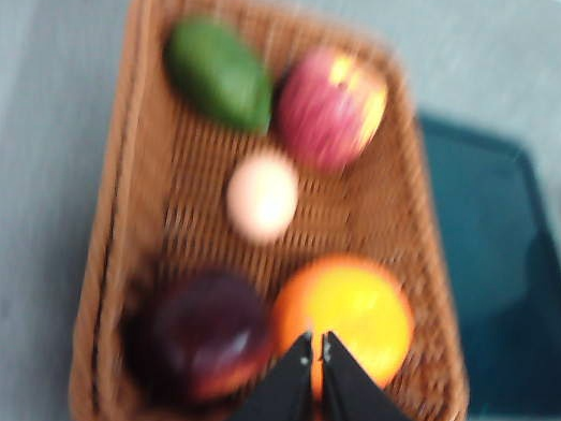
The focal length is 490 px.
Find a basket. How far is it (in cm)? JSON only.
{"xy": [161, 226], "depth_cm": 29.1}
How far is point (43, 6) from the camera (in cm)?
33.7
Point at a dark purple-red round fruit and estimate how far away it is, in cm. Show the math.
Location: (198, 343)
Edges: (145, 381), (260, 297)
Span in the image = √((260 - 145)² + (381 - 297)²) = 142 px
Actual span ≈ 6.4 cm
Distance = focal length × actual span / span in the image = 490 × 6.4 / 142 = 22.1 cm
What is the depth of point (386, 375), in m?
0.26
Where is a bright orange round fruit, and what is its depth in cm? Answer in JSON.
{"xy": [347, 295], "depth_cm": 25.8}
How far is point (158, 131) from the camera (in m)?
0.30
